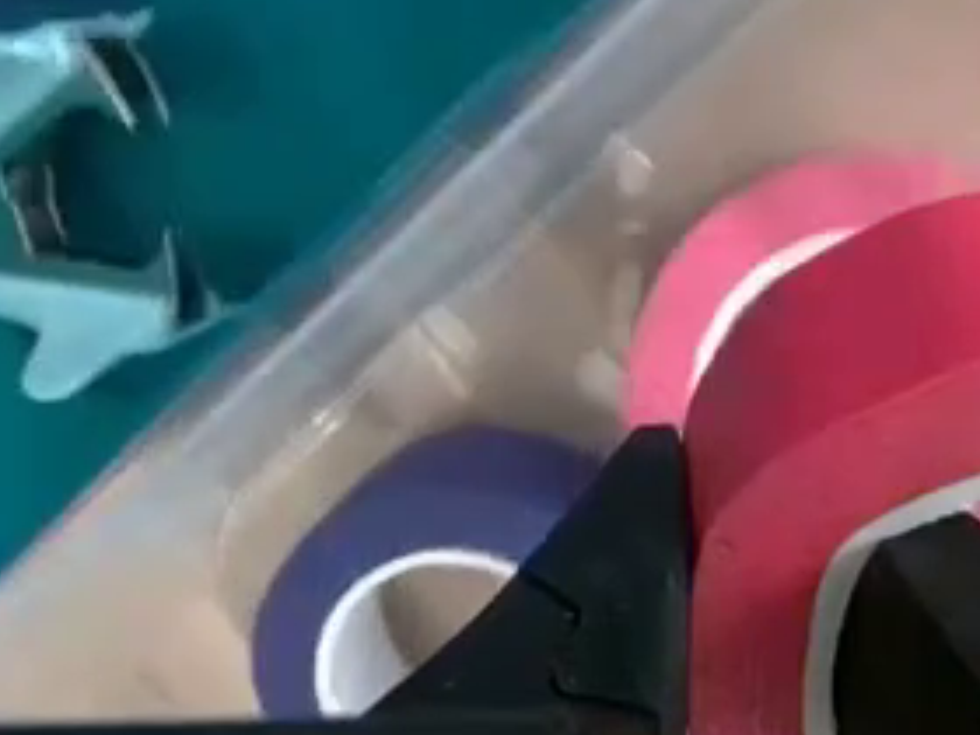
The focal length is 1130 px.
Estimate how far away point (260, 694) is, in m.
0.165
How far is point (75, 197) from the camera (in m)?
0.173
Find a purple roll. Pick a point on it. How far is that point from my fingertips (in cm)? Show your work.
Where the fingertips would meet: at (761, 467), depth ≈ 10.9 cm
Purple roll: at (463, 502), depth ≈ 15.7 cm
Ahead = object depth - fingertip depth = 15.7 - 10.9 = 4.8 cm
Right of the fingertips ≈ -3.7 cm
Down from the fingertips ≈ 1.3 cm
Total distance = √(ahead² + right² + down²) = √(4.8² + (-3.7)² + 1.3²) = 6.2 cm
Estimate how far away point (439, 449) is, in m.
0.175
